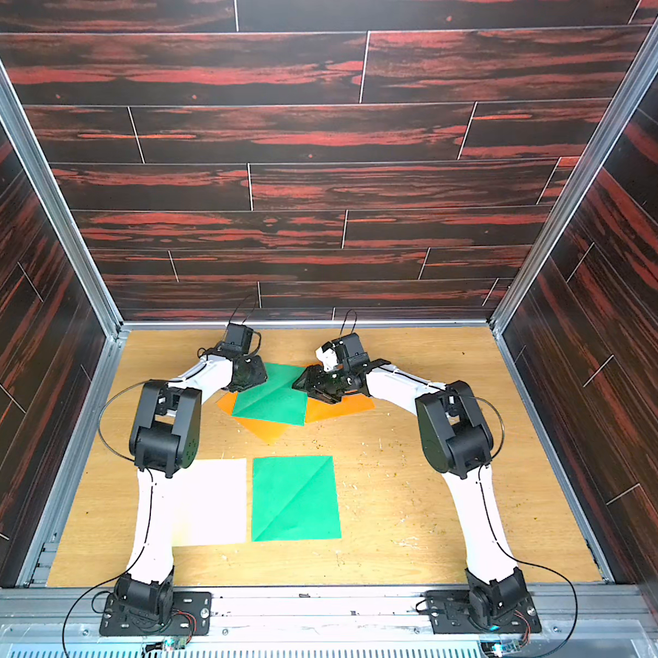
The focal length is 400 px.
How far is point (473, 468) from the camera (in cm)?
64.0
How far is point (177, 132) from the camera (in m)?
0.825
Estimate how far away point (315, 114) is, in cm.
79.4
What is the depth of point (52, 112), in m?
0.797
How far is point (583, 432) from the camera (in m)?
0.916
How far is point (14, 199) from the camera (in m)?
0.830
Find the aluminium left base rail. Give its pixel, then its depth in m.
(36, 572), 0.823 m
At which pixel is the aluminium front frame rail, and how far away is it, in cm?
(21, 621), 74.2 cm
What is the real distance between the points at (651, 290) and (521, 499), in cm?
48.7
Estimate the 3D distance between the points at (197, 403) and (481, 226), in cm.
82.5
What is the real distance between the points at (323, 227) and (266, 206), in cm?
14.8
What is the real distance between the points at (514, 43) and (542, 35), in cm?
4.8
